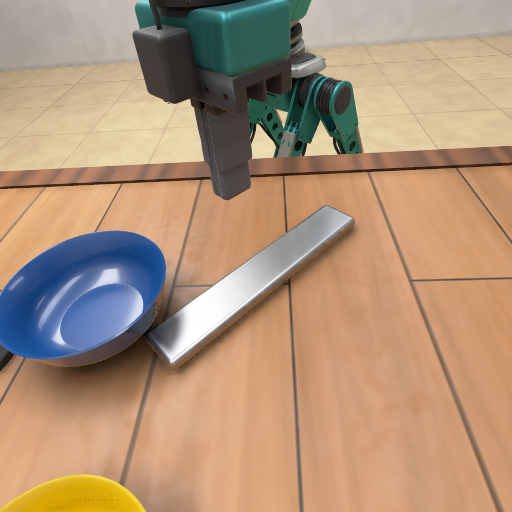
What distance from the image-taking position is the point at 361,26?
3.649 metres

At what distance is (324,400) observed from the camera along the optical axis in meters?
0.285

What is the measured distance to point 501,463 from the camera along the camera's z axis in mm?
245

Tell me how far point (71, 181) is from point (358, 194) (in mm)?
454

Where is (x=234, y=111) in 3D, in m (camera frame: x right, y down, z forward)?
(-0.013, -0.085, 0.201)

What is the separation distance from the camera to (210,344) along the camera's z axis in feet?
1.085

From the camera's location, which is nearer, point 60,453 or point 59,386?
point 60,453

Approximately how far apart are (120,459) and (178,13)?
0.305 m

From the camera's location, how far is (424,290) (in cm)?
35.9

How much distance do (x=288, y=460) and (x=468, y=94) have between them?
3184 millimetres

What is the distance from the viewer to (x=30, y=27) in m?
3.742

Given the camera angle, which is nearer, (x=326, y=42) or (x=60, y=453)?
(x=60, y=453)

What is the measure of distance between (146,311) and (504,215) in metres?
0.442

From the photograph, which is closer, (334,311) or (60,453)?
(60,453)

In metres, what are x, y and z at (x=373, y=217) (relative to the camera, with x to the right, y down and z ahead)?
(0.154, -0.050, 0.449)

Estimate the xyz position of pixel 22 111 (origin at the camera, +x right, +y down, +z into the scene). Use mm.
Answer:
(-2077, -1285, 3055)

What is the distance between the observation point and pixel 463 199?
46.3 cm

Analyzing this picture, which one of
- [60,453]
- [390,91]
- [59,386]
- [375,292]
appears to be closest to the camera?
[60,453]

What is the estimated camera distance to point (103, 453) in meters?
0.268

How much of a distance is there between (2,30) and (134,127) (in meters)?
2.634

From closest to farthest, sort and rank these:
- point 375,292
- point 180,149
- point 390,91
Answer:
point 375,292 < point 180,149 < point 390,91

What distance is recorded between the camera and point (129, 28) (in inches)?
146.52

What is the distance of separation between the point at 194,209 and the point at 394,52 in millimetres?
3937
